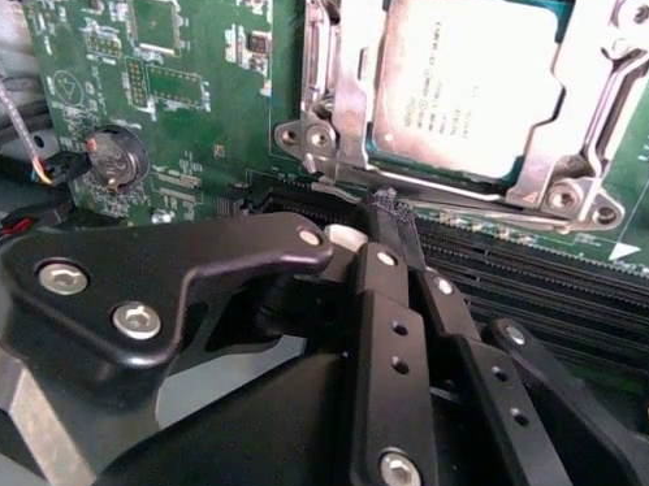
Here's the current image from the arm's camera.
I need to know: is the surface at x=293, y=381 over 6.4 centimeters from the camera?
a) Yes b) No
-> a)
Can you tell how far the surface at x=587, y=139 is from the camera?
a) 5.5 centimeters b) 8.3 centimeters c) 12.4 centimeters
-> c)
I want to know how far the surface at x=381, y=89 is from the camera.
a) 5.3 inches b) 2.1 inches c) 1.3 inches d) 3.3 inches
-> a)
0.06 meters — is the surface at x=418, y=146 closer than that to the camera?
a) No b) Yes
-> a)
